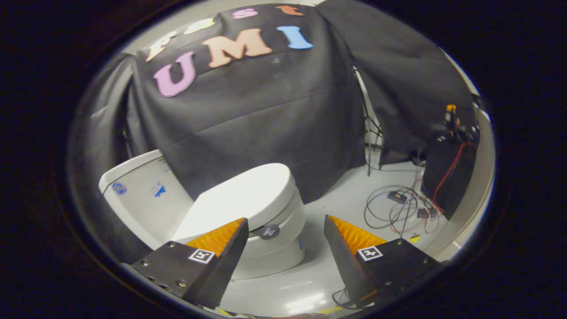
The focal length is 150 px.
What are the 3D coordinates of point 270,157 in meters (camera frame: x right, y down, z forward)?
(-0.094, -0.054, 0.830)

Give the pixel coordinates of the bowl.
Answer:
(277, 248)

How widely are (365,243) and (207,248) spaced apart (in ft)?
0.394

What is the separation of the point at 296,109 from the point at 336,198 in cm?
69.7

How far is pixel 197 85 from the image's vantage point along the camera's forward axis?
0.602 metres

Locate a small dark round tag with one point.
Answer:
[269,231]

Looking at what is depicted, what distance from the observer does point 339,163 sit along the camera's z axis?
3.188ft

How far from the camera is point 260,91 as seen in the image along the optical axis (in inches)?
27.76

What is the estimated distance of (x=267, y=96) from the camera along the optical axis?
722 mm

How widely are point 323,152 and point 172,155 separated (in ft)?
3.160

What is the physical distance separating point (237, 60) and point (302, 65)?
40.0 centimetres

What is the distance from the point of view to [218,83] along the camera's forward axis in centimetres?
63.4

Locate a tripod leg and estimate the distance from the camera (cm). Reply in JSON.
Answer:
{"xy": [367, 132], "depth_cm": 105.9}

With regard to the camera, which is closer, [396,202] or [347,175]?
[396,202]

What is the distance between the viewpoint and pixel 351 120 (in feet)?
2.899

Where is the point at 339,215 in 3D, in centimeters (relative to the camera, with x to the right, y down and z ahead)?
(31.0, 33.5, 76.7)

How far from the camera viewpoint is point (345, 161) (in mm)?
999

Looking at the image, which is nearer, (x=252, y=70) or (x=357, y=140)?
(x=252, y=70)

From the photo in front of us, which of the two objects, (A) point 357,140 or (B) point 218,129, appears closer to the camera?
(B) point 218,129

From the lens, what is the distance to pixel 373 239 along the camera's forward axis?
3.44 inches
